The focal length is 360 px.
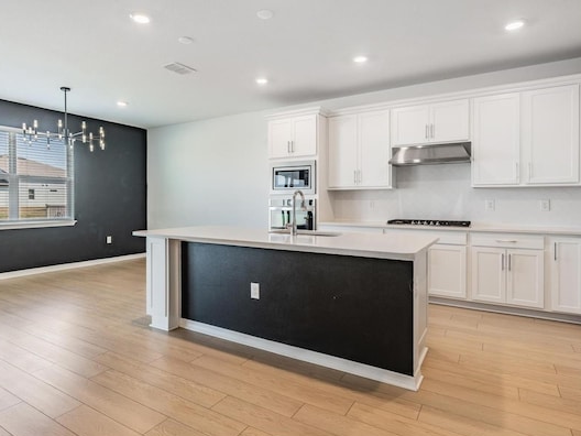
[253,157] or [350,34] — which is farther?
[253,157]

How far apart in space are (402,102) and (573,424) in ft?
11.6

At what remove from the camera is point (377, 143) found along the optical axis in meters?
4.71

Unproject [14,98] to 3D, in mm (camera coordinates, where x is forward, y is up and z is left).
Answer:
(5154, 1758, 4065)

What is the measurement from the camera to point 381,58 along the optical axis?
390 cm

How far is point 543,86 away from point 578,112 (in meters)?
0.42

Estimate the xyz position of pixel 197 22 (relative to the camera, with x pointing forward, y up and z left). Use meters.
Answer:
(3.03, 1.65, 0.79)

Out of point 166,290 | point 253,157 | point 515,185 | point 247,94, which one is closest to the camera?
point 166,290

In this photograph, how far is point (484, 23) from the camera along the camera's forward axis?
3.16 meters

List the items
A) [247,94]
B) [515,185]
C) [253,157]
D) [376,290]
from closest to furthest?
[376,290], [515,185], [247,94], [253,157]

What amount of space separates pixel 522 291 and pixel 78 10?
4.77 m

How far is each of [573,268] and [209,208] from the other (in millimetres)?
5267

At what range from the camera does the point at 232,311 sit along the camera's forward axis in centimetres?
304

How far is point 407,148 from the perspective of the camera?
14.8 feet

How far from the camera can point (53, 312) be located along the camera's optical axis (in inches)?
148

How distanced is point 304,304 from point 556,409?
1577mm

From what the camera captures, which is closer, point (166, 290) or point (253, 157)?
point (166, 290)

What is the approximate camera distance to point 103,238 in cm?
674

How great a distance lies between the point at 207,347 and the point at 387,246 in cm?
165

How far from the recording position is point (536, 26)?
3.23 meters

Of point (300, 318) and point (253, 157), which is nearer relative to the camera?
point (300, 318)

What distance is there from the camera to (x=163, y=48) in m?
3.54

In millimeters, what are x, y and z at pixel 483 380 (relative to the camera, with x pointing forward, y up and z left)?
(2472, -1073, -1271)
